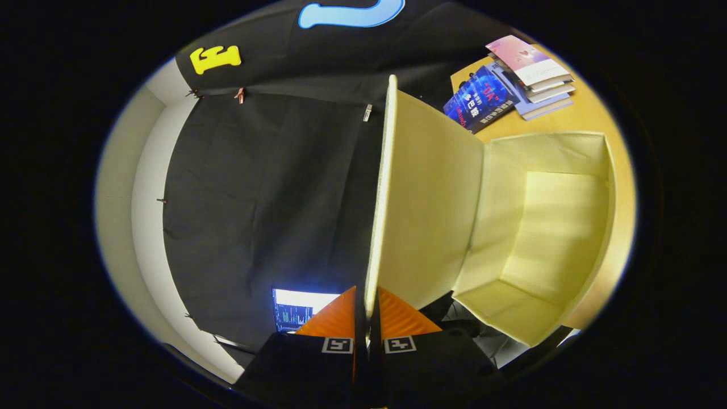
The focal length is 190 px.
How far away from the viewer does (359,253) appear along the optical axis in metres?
0.86

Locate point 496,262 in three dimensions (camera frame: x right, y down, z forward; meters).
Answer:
(0.220, 0.101, 0.255)

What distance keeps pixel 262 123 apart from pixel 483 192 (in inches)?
37.26

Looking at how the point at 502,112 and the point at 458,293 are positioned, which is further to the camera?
the point at 502,112

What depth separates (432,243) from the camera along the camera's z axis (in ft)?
0.60

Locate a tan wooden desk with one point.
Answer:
(590,117)

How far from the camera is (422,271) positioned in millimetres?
184

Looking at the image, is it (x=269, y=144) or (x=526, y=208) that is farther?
(x=269, y=144)

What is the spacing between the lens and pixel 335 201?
2.682 feet

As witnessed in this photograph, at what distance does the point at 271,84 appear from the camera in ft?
1.99

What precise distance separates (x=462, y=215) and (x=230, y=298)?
1.10 metres

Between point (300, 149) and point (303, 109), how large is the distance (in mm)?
245

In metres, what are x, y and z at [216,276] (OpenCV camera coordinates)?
(-0.783, 0.385, 0.659)

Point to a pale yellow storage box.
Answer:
[546, 227]

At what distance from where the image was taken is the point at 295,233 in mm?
784

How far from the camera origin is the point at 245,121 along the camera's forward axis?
26.59 inches

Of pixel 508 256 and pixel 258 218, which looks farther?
pixel 258 218

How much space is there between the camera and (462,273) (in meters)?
0.24

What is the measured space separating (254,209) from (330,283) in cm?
53.5
